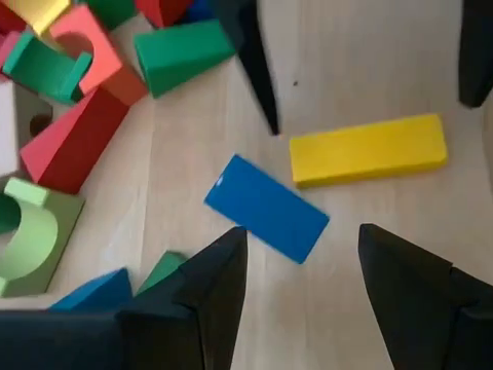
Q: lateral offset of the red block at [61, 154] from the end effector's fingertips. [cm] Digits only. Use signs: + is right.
-13.0
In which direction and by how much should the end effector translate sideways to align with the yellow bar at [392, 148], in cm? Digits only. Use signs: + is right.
5.0
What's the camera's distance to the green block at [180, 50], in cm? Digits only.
20.1
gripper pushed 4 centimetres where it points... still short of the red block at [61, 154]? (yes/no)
yes
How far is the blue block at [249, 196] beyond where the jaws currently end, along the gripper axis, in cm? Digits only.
6.1
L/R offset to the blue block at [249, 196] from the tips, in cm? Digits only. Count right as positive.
-2.1
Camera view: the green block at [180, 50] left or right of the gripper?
left
